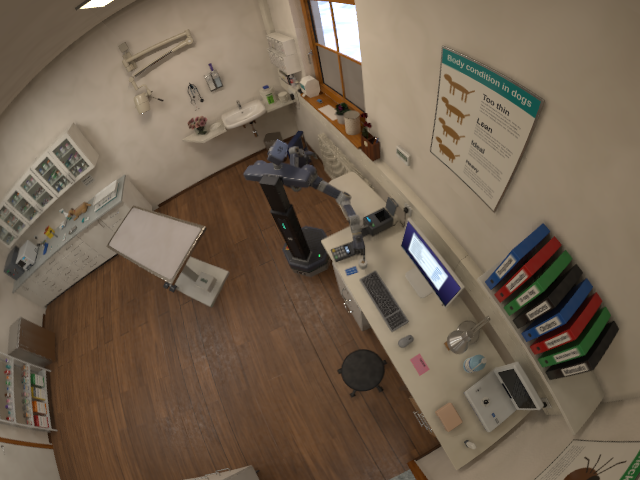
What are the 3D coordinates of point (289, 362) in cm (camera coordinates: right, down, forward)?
(-29.9, 120.1, 245.5)

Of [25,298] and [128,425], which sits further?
[25,298]

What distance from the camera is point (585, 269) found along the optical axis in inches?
27.24

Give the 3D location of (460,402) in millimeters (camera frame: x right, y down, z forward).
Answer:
(873, 1009, 1310)

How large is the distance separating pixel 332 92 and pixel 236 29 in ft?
5.366

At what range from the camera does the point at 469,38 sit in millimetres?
736

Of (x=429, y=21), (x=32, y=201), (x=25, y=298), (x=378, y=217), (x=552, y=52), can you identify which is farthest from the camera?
(x=25, y=298)

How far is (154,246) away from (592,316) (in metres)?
3.049

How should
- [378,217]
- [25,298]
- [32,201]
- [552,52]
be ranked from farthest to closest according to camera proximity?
[25,298], [32,201], [378,217], [552,52]

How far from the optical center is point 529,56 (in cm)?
55.6

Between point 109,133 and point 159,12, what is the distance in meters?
1.739

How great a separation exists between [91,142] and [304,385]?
13.392ft

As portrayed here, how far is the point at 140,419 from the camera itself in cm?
221.8

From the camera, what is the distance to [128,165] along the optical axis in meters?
3.208

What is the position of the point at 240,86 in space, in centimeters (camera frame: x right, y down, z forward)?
(-110.1, -212.7, 321.9)

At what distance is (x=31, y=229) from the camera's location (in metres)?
2.745

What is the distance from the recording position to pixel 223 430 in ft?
6.998

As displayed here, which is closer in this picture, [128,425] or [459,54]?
[459,54]

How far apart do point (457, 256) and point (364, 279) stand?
0.658 m

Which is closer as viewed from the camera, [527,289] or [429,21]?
[527,289]

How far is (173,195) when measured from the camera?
4.013 meters

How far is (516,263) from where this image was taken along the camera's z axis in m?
0.816

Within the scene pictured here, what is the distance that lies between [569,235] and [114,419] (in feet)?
14.922
